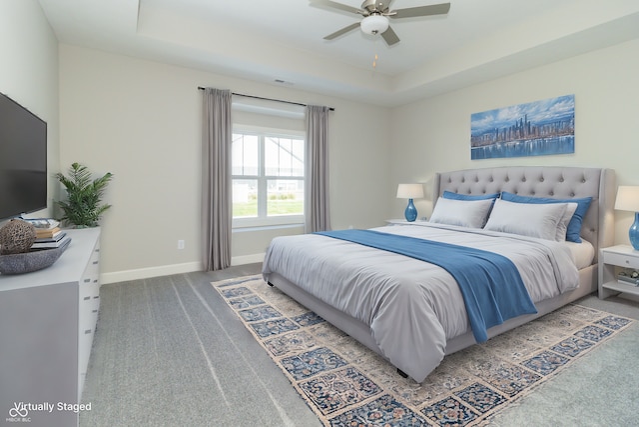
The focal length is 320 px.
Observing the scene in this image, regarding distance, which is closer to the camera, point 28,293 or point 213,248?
point 28,293

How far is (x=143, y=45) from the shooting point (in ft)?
11.1

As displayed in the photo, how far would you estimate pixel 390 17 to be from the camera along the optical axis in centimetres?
252

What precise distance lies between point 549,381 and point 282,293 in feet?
7.41

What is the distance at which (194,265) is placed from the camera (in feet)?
13.7

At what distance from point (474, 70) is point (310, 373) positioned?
389cm

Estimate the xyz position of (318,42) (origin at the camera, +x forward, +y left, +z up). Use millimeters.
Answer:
(3918, 18, 2067)

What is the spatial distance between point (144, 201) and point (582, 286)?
474 cm

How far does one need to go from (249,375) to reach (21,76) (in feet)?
8.24

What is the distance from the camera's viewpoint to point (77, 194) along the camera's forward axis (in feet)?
10.4

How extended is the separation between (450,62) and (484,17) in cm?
82

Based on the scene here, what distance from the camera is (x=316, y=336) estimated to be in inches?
95.0

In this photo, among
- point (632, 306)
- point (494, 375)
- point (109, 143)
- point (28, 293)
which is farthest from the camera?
point (109, 143)

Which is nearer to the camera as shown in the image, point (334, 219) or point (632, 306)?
point (632, 306)

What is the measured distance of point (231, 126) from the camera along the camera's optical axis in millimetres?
4254

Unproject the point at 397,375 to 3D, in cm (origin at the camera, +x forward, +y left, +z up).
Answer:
(191, -46, -95)

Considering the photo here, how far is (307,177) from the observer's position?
4.98 metres

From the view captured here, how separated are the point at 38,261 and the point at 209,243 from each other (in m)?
2.69

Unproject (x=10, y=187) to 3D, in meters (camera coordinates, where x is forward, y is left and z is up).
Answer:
(1.74, 1.67, 0.14)

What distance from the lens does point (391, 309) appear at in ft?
6.08

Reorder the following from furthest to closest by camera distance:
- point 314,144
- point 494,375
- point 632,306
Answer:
point 314,144, point 632,306, point 494,375

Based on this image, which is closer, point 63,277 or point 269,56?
point 63,277

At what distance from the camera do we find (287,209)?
206 inches
